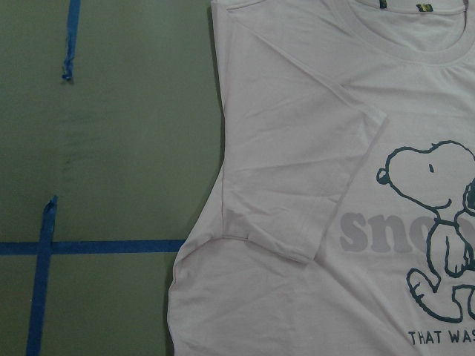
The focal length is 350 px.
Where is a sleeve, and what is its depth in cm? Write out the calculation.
Location: (300, 136)
Opposite edges: (225, 133), (382, 125)
Apparent size = sqrt((382 - 225)^2 + (133 - 125)^2) = 157 px
Actual size: about 15.9 cm
Distance from the camera = focal length * actual size / apparent size = 350 * 15.9 / 157 = 35.4 cm
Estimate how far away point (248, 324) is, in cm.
27.4
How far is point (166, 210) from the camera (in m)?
0.292
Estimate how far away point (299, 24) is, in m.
0.366
